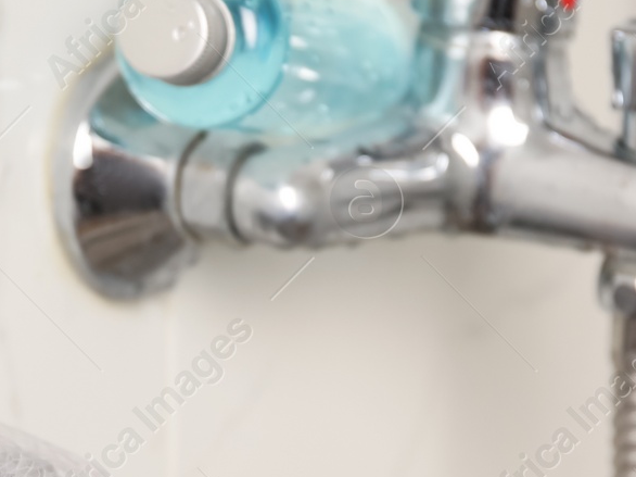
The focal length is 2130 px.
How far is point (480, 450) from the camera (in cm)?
72.8
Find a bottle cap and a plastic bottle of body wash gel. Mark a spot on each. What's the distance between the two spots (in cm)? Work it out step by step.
Bottle cap: pixel (178, 34), depth ≈ 51.5 cm
Plastic bottle of body wash gel: pixel (265, 51), depth ≈ 53.1 cm
Difference across the image ≈ 2.2 cm
Depth difference = 53.1 - 51.5 = 1.6 cm
Total distance = √(difference across the image² + depth difference²) = √(2.2² + 1.6²) = 2.7 cm
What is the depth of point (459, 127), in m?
0.570
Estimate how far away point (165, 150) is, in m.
0.558
